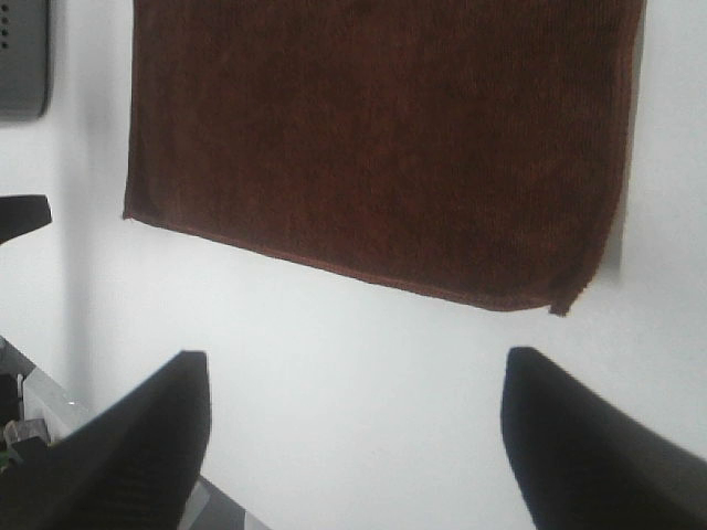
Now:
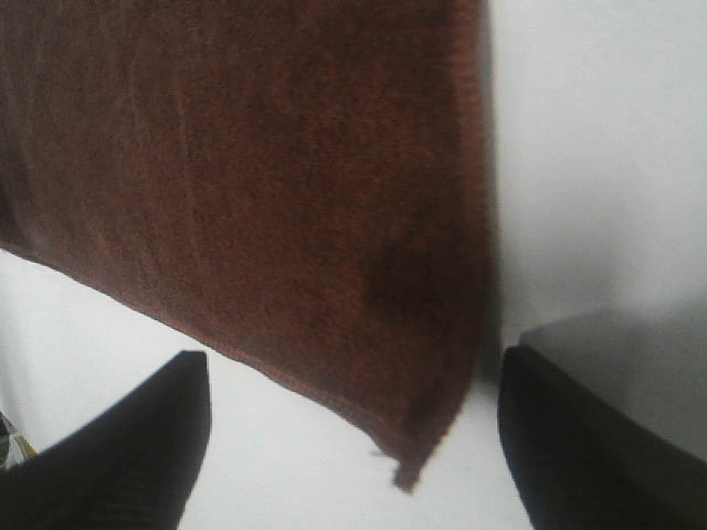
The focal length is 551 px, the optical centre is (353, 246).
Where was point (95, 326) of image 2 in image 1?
[228, 275]
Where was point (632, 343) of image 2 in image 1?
out of view
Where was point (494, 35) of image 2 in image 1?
[658, 27]
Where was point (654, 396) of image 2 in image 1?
out of view
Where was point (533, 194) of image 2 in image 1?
[677, 128]
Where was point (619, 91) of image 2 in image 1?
out of view
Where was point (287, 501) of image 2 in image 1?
[416, 402]
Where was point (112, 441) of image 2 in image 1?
on the gripper
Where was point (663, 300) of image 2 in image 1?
out of view
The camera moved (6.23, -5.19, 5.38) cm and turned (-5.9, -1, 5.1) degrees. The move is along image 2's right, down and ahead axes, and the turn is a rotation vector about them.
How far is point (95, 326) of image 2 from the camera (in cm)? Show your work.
In image 1: (228, 275)
Lens distortion: small
Without the rotation = (228, 275) rotated by (5.9, 1, -5.1) degrees = (239, 229)
Parallax in x = 239 - 95 = 144 px
Pixels from centre = 239 - 353 = -114 px
Depth = (focal length * move right - pixels from centre * move ahead) / parallax = (551 * 6.23 - (-114) * 5.38) / 144 = (3432.73 - (-613.32)) / 144 = 4046.05 / 144 = 28.1 cm
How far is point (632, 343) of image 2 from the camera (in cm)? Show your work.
In image 1: out of view, so can't triangulate
Depth by eye ~ 10.6 cm
